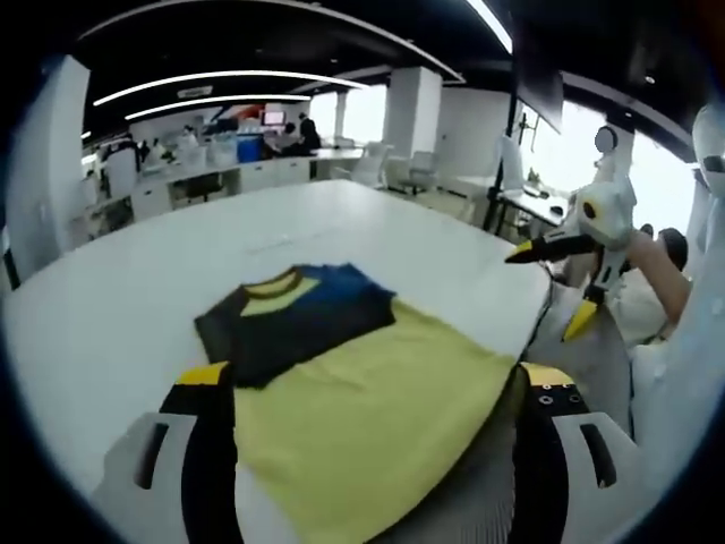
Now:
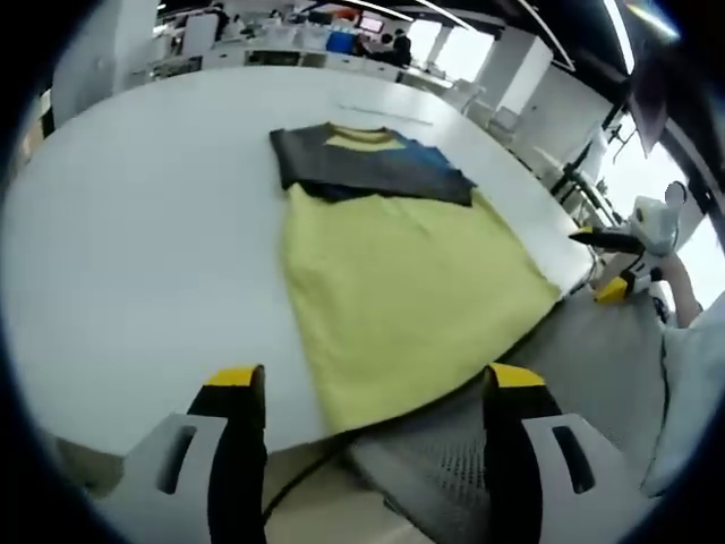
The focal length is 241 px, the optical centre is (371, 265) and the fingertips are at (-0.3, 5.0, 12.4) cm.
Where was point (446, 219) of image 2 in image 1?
[371, 353]
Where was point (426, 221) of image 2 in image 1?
[351, 369]
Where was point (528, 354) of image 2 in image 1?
[483, 454]
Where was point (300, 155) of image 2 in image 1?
[223, 344]
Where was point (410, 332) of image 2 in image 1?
[359, 482]
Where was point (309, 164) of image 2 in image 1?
[231, 353]
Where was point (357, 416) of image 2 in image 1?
out of view
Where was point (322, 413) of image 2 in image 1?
out of view
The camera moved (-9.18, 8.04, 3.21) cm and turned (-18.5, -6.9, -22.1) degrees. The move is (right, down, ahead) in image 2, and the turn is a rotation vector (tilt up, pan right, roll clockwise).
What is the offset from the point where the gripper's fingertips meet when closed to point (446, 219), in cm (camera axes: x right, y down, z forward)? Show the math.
Same point in image 1: (371, 353)
Lens distortion: too large to triangulate
Estimated depth ≈ 31.0 cm
Right of the camera ≈ 10.1 cm
Down from the camera ≈ -6.2 cm
From the fingertips = (right, down, depth) - fingertips = (10.1, -6.2, 31.0) - (-0.3, 5.0, 12.4) = (10.4, -11.2, 18.6) cm
Is that point where the fingertips would close? no
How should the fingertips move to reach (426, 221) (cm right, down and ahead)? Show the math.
Same point in image 1: (351, 369)
Lens distortion: too large to triangulate
Estimated depth ≈ 29.1 cm
Right of the camera ≈ 6.8 cm
Down from the camera ≈ -5.5 cm
From the fingertips = (right, down, depth) - fingertips = (6.8, -5.5, 29.1) - (-0.3, 5.0, 12.4) = (7.1, -10.5, 16.7) cm
Is that point where the fingertips would close? no
